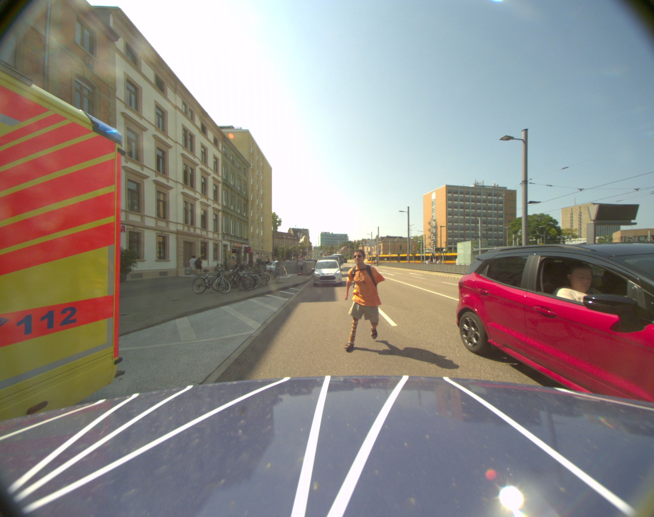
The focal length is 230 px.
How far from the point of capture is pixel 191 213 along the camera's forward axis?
22.5 metres

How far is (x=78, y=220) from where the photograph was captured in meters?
1.79

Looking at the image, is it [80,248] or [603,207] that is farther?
[603,207]

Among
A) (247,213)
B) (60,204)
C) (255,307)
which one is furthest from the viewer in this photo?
(247,213)

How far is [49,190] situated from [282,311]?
6390 mm

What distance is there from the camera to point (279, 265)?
2194 centimetres

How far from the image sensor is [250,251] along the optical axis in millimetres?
35387

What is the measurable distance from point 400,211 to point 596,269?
33.0 meters

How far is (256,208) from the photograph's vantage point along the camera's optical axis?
41.3m

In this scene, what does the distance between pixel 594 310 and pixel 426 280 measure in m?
16.1

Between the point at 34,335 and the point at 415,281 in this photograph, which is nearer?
the point at 34,335

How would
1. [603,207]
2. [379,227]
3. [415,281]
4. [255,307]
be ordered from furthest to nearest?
[379,227] > [415,281] > [603,207] > [255,307]

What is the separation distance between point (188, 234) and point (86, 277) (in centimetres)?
2219

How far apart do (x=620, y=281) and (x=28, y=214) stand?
4521mm

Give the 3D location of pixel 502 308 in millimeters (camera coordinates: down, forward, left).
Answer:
(572, 2792, -2122)

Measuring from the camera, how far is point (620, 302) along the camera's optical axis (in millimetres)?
2503

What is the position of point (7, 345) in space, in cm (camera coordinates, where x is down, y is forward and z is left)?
(52, 142, 199)

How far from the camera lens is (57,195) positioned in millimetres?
1666

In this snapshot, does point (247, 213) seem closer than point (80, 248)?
No

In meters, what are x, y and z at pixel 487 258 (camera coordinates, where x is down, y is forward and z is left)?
(-0.30, 31.76, -21.99)

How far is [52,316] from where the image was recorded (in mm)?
1704

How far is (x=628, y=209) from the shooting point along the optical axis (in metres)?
9.54

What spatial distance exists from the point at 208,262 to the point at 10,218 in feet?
86.2
